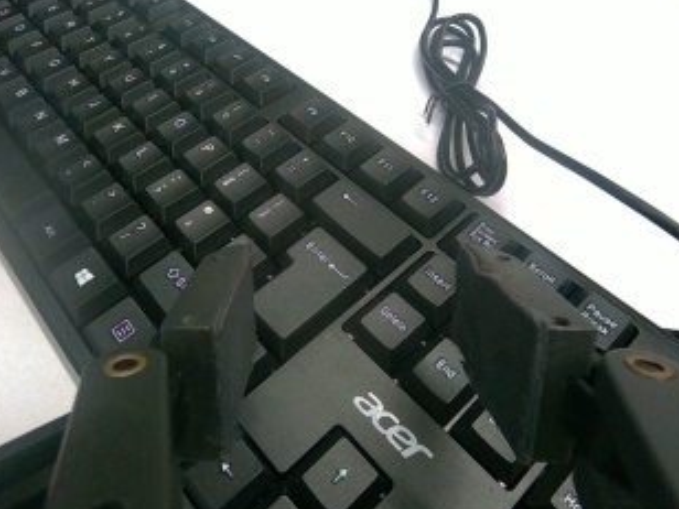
Please report the distance between the lens and the point at column 16, row 115. [centimeters] Leave out the unit.
17.9

Please report the distance between the lens and the printed logo at pixel column 391, row 424. [centimeters] Leave out the unit.
12.1

Please report the distance between the lens and the point at column 378, row 333. [centimeters] Leave out the unit.
13.0

Please report the distance between the lens and the point at column 320, row 223. [centimeters] Leave out the unit.
15.5

Please report the distance between the lens and the point at column 402, row 380. [centimeters] Leave out the unit.
12.7

Please report the distance between the lens and the point at column 651, row 188. [centimeters] Leave out the unit.
19.4

Need depth of the point at column 42, row 199 from the camera. [centimeters] Leave out the unit.
15.7

